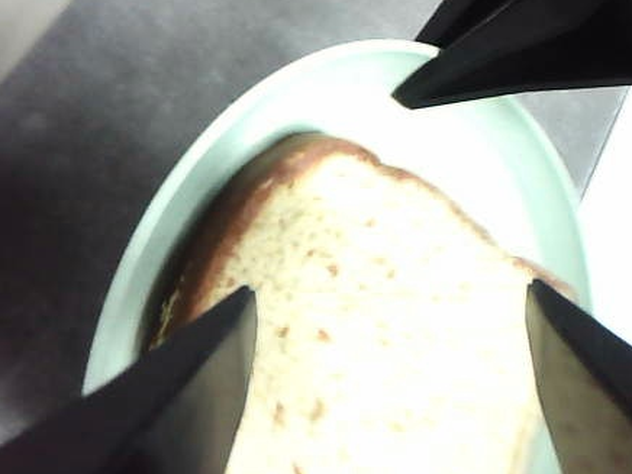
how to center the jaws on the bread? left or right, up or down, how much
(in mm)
Jog 1 millimeter to the left and 50 millimeters down.
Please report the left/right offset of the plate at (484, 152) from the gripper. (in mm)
Roughly 32 millimeters to the right for the plate.
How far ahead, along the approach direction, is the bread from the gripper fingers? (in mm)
It's 40 millimeters.
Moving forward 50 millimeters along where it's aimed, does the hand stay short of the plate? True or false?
True.
